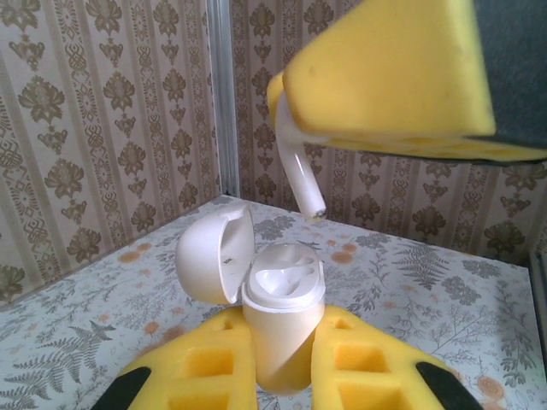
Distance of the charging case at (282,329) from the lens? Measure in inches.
3.0 inches
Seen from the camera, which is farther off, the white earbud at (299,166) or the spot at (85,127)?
The spot at (85,127)
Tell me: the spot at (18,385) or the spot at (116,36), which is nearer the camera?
The spot at (18,385)
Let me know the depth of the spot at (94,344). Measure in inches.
17.6 inches
